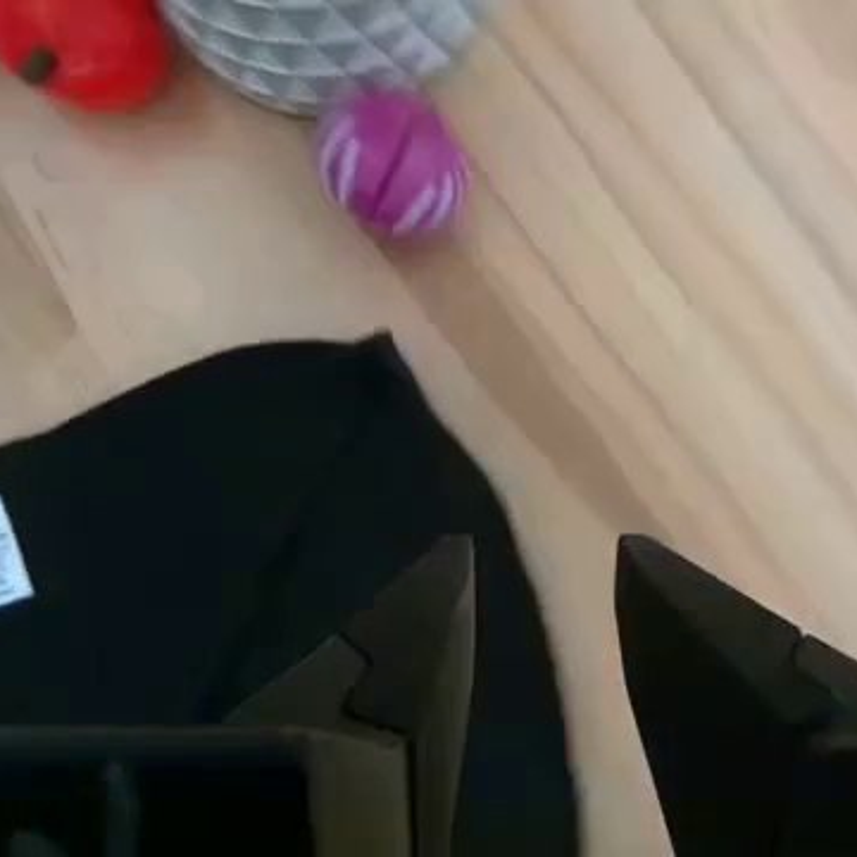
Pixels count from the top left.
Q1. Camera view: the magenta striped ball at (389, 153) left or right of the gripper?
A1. left

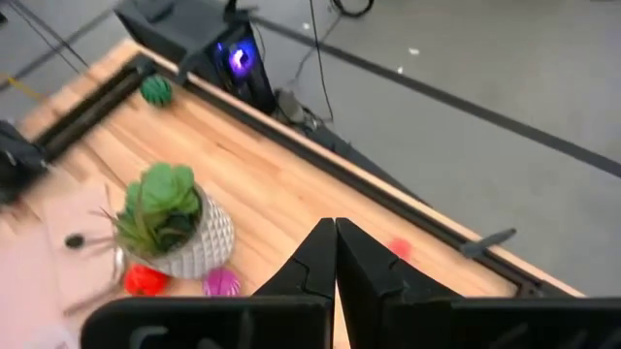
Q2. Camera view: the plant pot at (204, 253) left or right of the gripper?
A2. left

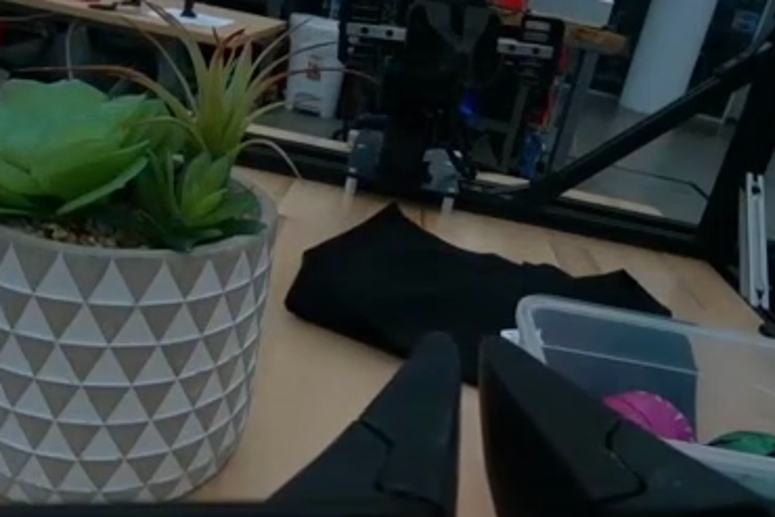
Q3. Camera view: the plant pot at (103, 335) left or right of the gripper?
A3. left

